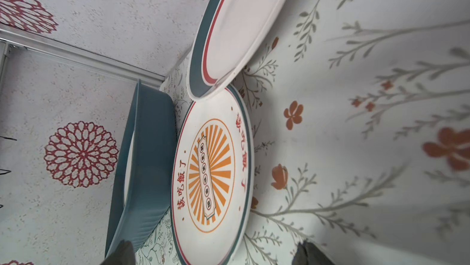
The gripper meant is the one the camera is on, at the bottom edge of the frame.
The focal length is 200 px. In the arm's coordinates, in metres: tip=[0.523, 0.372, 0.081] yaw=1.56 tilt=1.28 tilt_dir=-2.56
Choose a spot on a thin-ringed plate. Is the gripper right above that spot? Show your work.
Thin-ringed plate: at (213, 177)
Going straight down, the gripper lands at: (295, 251)
Error right in the image ≈ -0.084 m
Error up in the image ≈ 0.061 m
Image right, in the arm's axes = (cos(yaw), sin(yaw)) = (cos(1.56), sin(1.56)) = (0.011, 1.000)
Image up, in the arm's axes = (-sin(yaw), cos(yaw)) = (-1.000, 0.011)
Move = error right · image right + error up · image up = -0.084 · (0.011, 1.000) + 0.061 · (-1.000, 0.011) = (-0.062, -0.083) m
Goal = tip + move = (0.523, 0.372) + (-0.062, -0.083) = (0.461, 0.289) m
Distance to move = √((-0.062)² + (-0.083)²) = 0.104 m
Lined up (within 0.02 m)? 0.104 ≥ 0.02, so no
